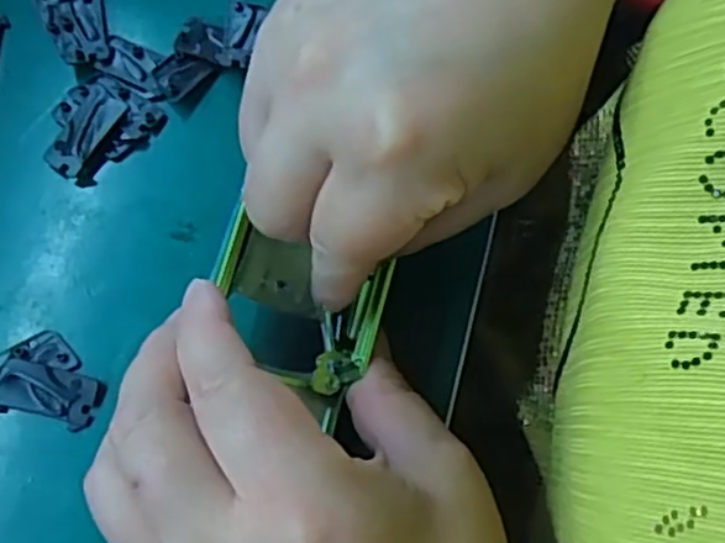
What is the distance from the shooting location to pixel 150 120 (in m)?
0.305

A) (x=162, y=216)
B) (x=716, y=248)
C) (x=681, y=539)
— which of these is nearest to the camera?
(x=681, y=539)

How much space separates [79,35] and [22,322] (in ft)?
0.375

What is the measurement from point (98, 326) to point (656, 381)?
191 millimetres

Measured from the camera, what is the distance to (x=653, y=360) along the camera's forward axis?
0.179 metres

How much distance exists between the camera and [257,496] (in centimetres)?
19.1

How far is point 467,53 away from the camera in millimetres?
193

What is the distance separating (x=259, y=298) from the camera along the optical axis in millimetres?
279

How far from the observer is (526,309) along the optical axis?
33.5 cm

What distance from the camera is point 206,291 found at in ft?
0.759

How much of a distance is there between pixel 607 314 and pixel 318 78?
90 mm

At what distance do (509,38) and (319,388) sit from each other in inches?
4.99

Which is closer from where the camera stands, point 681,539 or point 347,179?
point 681,539

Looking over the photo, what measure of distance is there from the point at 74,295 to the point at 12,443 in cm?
5.5

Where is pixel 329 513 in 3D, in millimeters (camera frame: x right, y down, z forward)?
(-8, 57, 188)

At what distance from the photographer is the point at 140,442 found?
0.200 metres

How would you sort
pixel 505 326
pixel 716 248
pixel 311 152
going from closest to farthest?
pixel 716 248 → pixel 311 152 → pixel 505 326

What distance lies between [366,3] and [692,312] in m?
0.105

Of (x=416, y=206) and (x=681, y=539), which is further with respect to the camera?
(x=416, y=206)

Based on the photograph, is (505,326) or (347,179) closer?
(347,179)

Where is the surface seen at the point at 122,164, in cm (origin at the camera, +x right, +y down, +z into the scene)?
(-9.1, -4.1, 30.5)

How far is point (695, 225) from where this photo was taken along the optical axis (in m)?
0.188

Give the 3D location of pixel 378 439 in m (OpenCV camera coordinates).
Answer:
(0.005, 0.049, 0.237)
